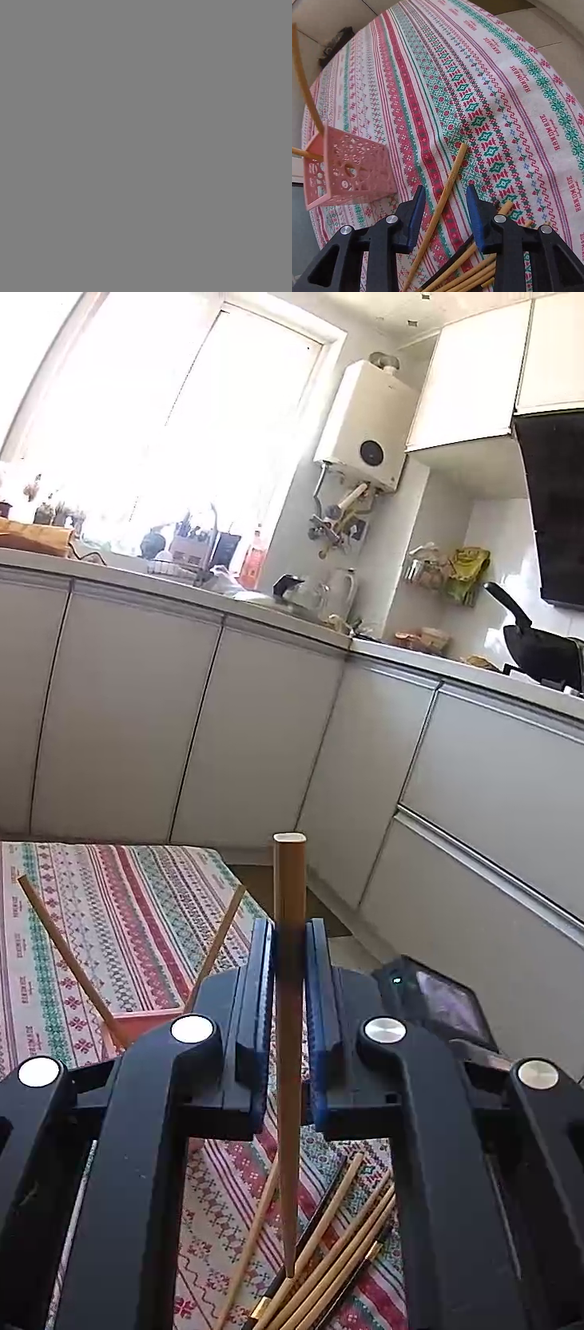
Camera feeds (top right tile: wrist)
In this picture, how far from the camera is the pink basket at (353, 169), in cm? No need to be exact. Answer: The camera is 14 centimetres from the pink basket at (353, 169).
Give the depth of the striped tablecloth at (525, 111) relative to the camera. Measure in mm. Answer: Looks like 141 millimetres.
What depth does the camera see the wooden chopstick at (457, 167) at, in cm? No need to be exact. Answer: The depth is 16 centimetres.
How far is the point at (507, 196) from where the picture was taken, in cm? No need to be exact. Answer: Depth: 13 centimetres.
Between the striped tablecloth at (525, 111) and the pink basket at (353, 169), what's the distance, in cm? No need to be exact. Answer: Looks like 19 centimetres.
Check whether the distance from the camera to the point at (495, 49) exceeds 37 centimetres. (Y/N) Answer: N
